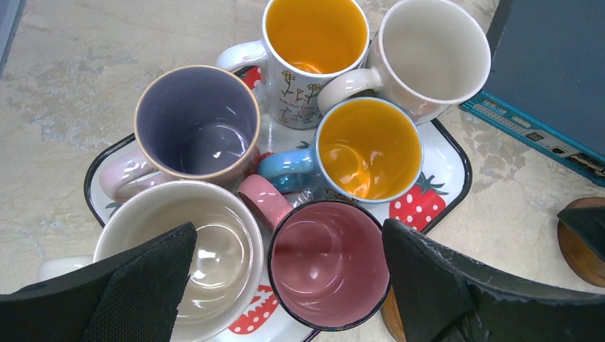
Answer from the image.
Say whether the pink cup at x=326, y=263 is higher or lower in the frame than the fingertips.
lower
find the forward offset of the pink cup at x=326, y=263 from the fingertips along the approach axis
5.8 cm
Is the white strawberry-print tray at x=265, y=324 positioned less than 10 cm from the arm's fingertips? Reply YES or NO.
NO
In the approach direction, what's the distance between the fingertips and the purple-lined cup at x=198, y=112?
14.9 cm
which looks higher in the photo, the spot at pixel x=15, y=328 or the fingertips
the fingertips
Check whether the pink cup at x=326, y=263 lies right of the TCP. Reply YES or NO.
YES
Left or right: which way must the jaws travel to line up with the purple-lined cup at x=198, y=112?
left
